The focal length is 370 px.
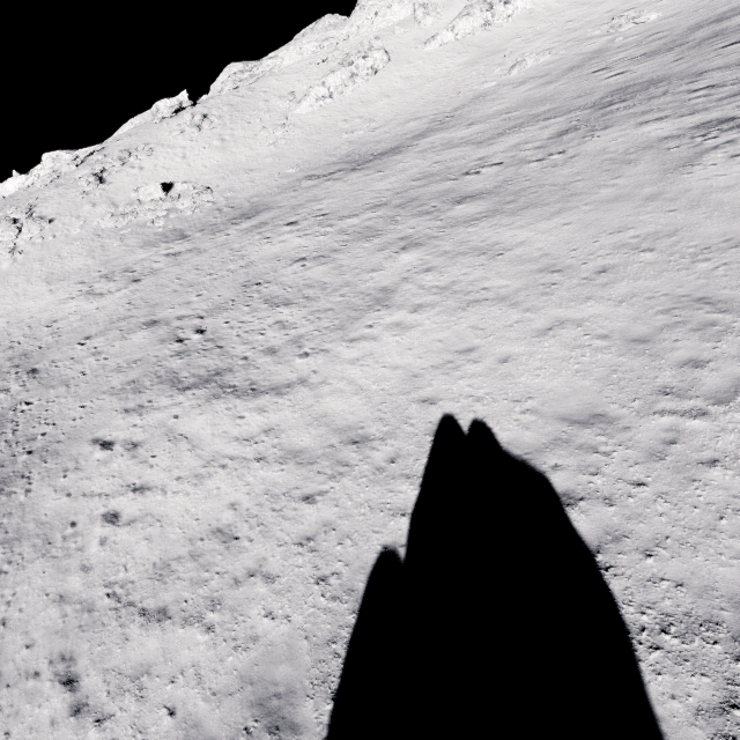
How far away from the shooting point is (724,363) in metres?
7.71

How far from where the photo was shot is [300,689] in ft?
21.7

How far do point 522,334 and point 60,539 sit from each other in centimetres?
1477

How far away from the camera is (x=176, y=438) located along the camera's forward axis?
12.6 metres

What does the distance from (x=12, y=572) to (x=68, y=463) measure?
12.2 feet

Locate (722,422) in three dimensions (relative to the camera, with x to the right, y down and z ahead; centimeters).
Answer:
(665, 99, 699)

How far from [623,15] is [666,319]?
3911cm

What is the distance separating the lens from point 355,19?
4909 centimetres

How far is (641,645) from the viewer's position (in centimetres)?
542

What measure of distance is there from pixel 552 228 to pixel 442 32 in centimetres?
4077

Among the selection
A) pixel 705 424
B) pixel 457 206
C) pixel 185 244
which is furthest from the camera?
pixel 185 244

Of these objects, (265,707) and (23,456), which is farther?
(23,456)

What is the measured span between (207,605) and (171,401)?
26.5ft

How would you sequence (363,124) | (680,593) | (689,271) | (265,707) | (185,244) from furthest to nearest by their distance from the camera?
1. (363,124)
2. (185,244)
3. (689,271)
4. (265,707)
5. (680,593)

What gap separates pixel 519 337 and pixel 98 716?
1290cm

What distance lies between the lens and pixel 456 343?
11.5 metres

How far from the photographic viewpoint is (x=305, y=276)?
17719 mm

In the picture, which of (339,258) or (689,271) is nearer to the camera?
(689,271)

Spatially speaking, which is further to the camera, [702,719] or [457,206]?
[457,206]

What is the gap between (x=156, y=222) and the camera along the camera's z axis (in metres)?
32.0

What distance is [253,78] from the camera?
49.2 metres

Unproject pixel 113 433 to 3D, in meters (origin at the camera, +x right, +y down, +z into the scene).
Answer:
(-9.52, 2.34, 13.76)

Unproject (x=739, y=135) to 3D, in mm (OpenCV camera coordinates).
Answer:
(12512, -7930, 12531)
